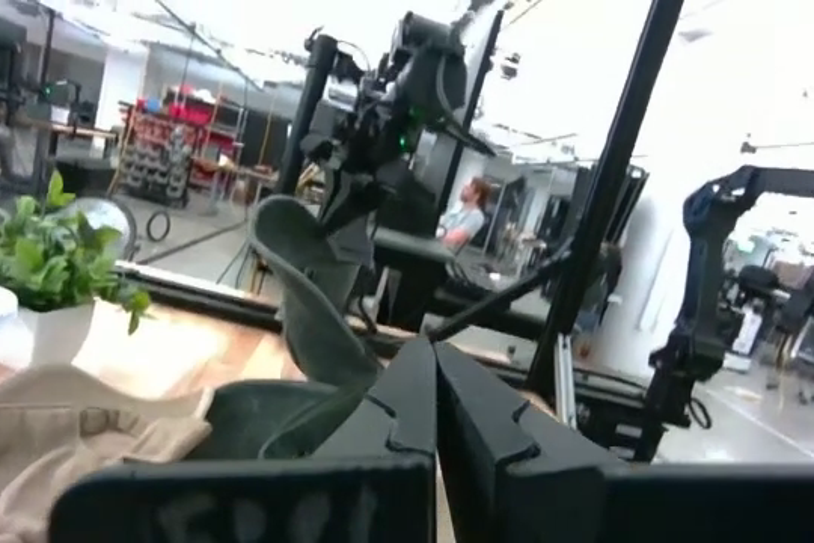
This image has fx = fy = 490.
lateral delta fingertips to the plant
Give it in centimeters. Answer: 31.7 to the left
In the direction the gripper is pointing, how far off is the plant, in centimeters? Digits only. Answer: 29.9
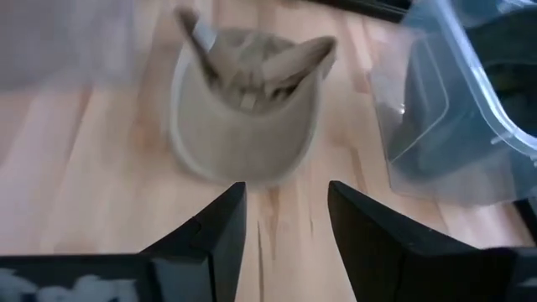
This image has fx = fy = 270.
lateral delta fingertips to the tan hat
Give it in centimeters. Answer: 3.2 to the left
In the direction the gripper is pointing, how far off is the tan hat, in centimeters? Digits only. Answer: 23.3
